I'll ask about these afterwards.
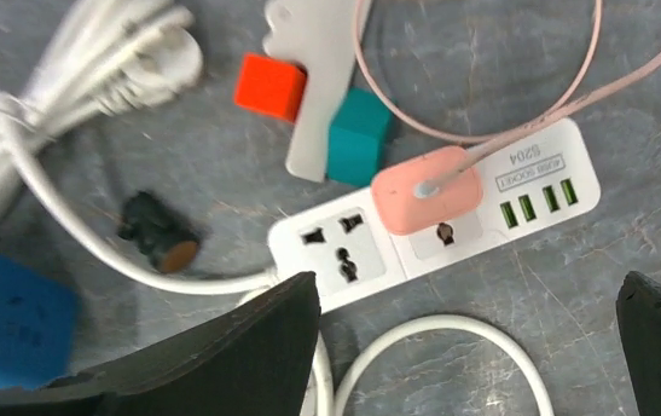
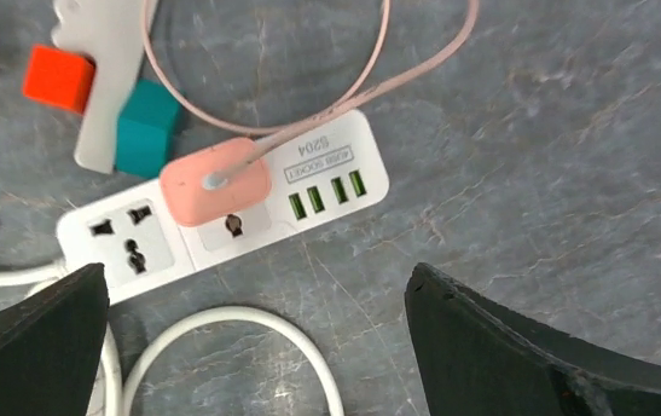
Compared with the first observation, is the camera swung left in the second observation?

No

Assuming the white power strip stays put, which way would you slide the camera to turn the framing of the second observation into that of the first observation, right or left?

Left

